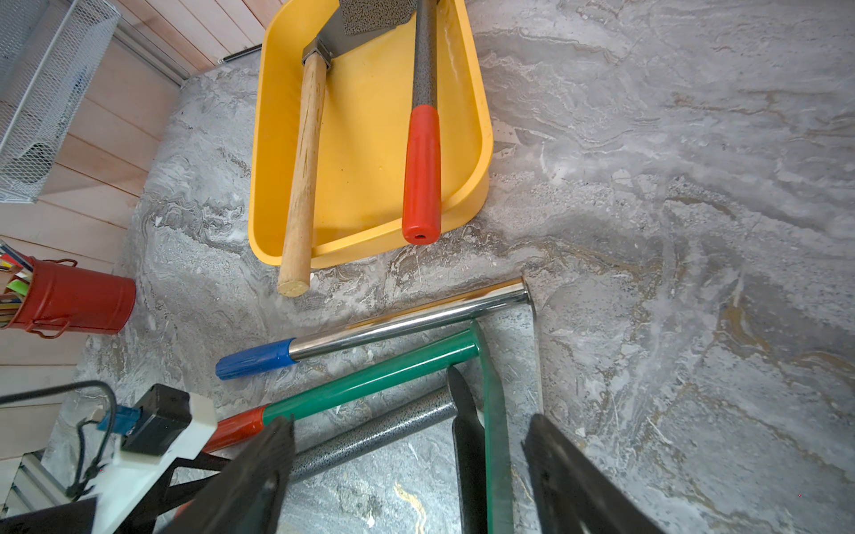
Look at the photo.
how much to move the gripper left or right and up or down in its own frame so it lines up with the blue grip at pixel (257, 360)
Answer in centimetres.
16.7 cm left, then 14.3 cm down
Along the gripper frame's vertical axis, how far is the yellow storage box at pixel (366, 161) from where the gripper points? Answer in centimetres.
3.0 cm up
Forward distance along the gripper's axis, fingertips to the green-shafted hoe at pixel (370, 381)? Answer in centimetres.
approx. 13.3 cm
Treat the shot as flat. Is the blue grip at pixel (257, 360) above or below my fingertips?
above
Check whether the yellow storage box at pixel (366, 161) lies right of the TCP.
nope
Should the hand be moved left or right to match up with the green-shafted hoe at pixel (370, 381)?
left
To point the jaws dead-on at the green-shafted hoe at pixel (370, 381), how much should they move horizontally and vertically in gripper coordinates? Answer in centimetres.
3.8 cm left, then 12.1 cm down
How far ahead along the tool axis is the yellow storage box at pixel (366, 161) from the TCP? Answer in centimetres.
approx. 30.4 cm
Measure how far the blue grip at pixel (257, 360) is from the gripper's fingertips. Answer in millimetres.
approx. 285 mm
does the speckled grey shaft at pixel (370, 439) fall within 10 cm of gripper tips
nope
